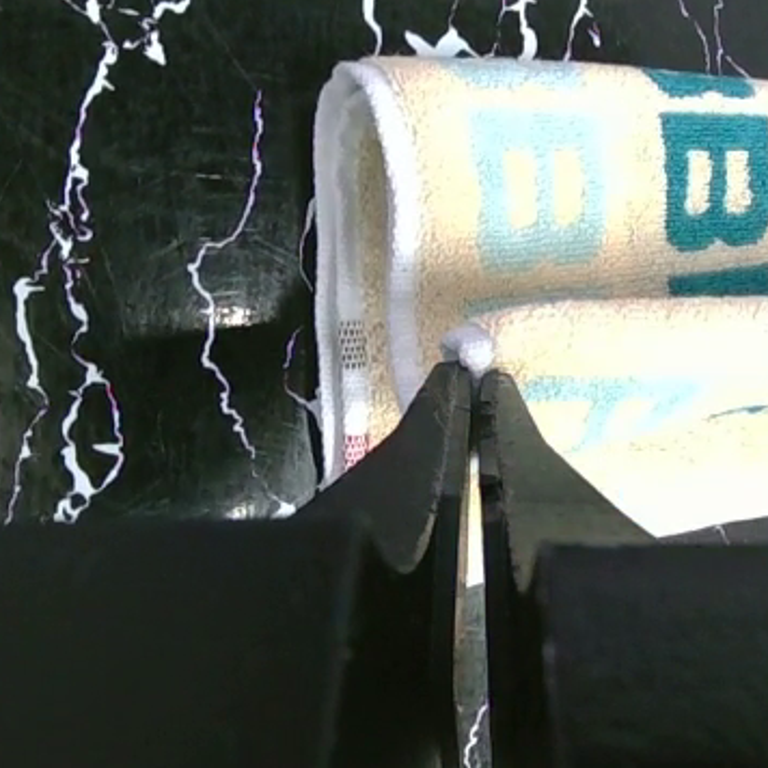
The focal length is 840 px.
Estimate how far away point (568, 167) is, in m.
0.187
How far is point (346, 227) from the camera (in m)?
0.184
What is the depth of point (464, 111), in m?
0.174
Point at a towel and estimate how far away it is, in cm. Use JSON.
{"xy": [760, 300], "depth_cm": 18.3}
